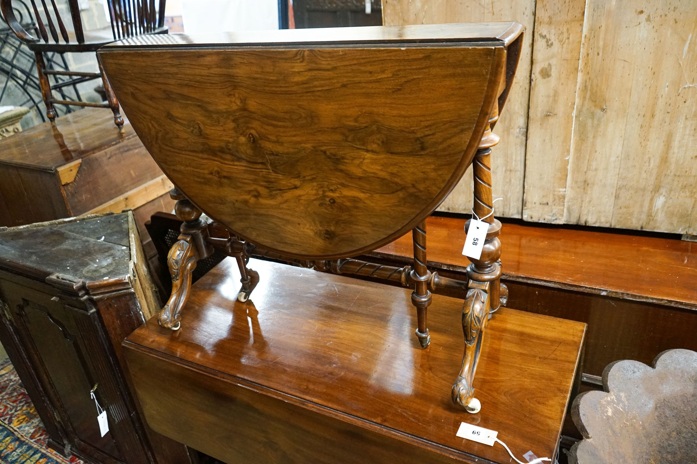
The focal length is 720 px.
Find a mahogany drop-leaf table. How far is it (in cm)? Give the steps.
Position in the image: (325, 147)
Endpoints: (123, 106), (488, 179)
Size in the image = √((488 − 123)² + (179 − 106)²) = 372 px
Physical size ≈ 69.0 cm
Distance from the camera = focal length × physical size / size in the image = 720 × 69.0 / 372 = 133.5 cm
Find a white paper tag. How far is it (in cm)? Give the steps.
Position in the image: (477, 433)
Endpoints: (458, 428), (495, 439)
Size in the image = √((495 − 458)² + (439 − 428)²) = 39 px
Physical size ≈ 6.9 cm
Distance from the camera = focal length × physical size / size in the image = 720 × 6.9 / 39 = 127.4 cm
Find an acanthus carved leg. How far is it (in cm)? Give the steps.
Position in the image: (479, 270)
Endpoints: (471, 412), (502, 81)
Size in the image = √((502 − 471)² + (412 − 81)²) = 332 px
Physical size ≈ 62.8 cm
Distance from the camera = focal length × physical size / size in the image = 720 × 62.8 / 332 = 136.2 cm
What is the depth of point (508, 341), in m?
1.521
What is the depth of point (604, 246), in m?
1.816
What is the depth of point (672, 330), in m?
1.588
